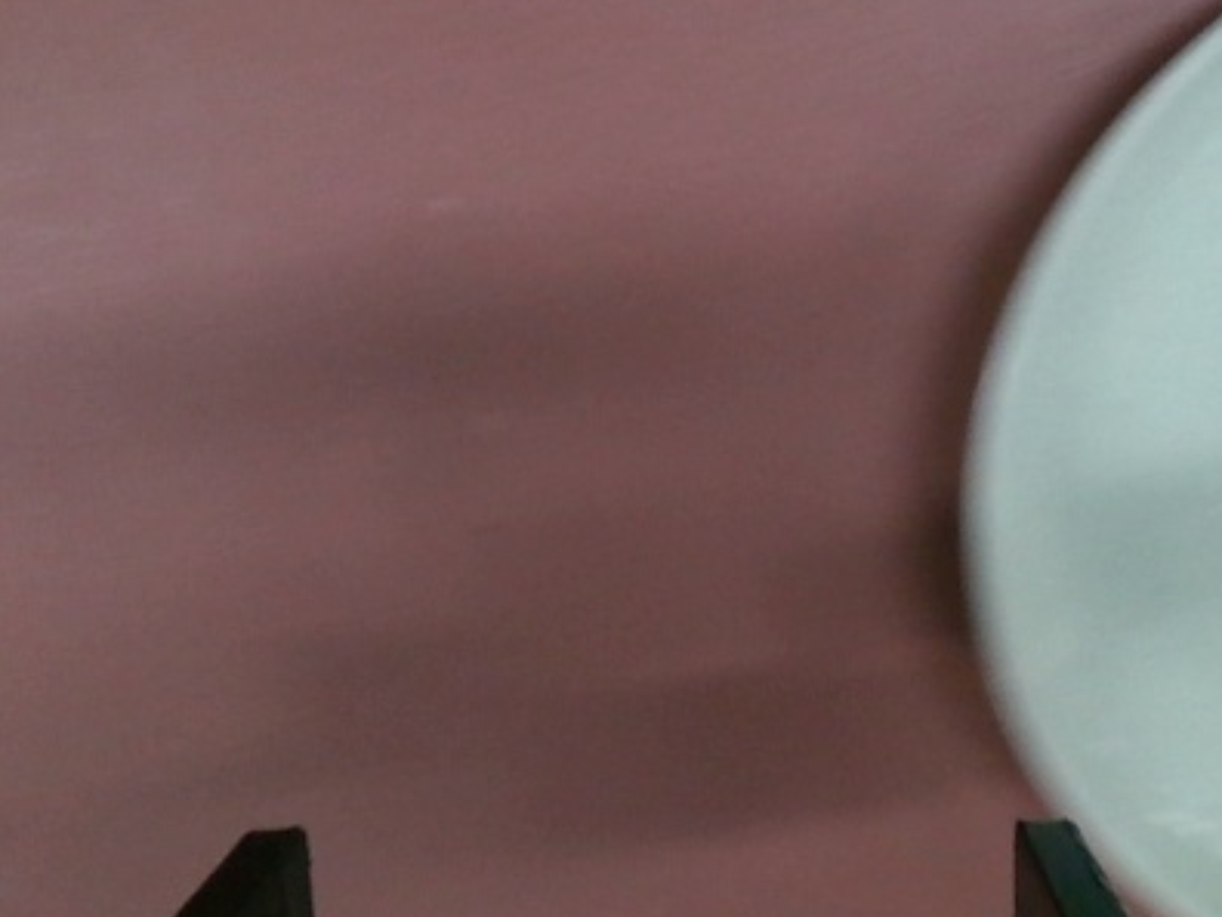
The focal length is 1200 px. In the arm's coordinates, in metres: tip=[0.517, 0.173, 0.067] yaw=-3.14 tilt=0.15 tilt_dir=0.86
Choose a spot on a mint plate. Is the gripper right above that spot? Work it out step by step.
Mint plate: pixel (1198, 467)
Where the gripper would land: (718, 632)
Gap right in the image ≈ 0.088 m
Gap up in the image ≈ 0.036 m
Image right, in the arm's axes = (cos(yaw), sin(yaw)) = (cos(-3.14), sin(-3.14)) = (-1.000, -0.002)
Image up, in the arm's axes = (-sin(yaw), cos(yaw)) = (0.002, -1.000)
Move = gap right × image right + gap up × image up = 0.088 × (-1.000, -0.002) + 0.036 × (0.002, -1.000) = (-0.088, -0.036) m
Goal = tip + move = (0.517, 0.173) + (-0.088, -0.036) = (0.429, 0.137) m
Length of the move = √((-0.088)² + (-0.036)²) = 0.095 m
Lined up (within 0.02 m)? 0.095 ≥ 0.02, so no
